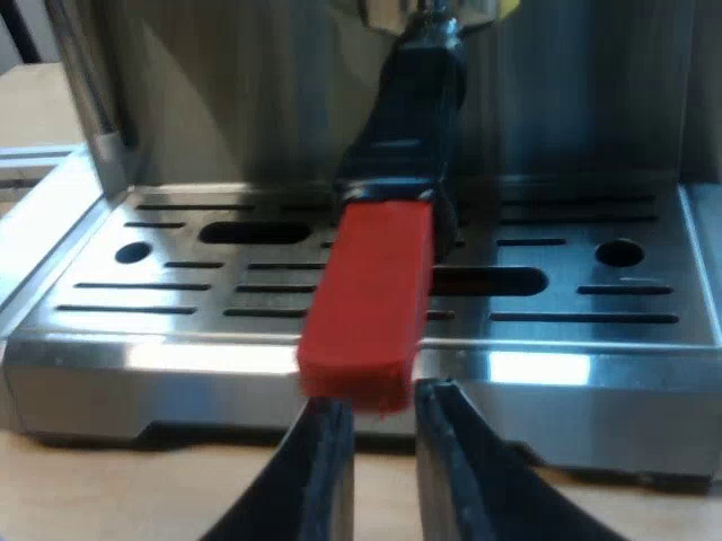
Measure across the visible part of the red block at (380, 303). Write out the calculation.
Actual size ≈ 2.1 cm
Endpoints: (317, 290), (425, 312)
Apparent size = √((425 - 317)² + (312 - 290)²) = 110 px
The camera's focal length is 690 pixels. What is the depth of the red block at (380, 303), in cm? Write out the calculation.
Depth = focal length · actual size / apparent size = 690 · 2.1 / 110 = 13.2 cm
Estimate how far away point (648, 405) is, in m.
0.234
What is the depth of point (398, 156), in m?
0.157
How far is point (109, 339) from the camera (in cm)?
28.5
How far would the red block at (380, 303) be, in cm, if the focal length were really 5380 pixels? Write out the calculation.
Depth = focal length · actual size / apparent size = 5380 · 2.1 / 110 = 102.7 cm
